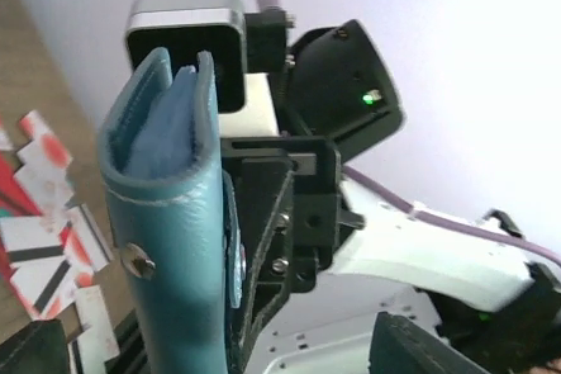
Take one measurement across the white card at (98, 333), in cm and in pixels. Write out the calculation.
Actual size ≈ 8.4 cm
Edge pixels: (85, 288), (107, 360)
Size in pixels = √((107 − 85)² + (360 − 288)²) = 75 px
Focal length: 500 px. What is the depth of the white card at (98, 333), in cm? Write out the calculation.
Distance = focal length × actual size / size in pixels = 500 × 8.4 / 75 = 56.0 cm
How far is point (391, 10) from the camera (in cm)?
72.3
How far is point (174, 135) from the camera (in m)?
0.091
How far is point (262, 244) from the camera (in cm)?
16.6
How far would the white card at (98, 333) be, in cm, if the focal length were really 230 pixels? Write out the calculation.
Distance = focal length × actual size / size in pixels = 230 × 8.4 / 75 = 25.8 cm
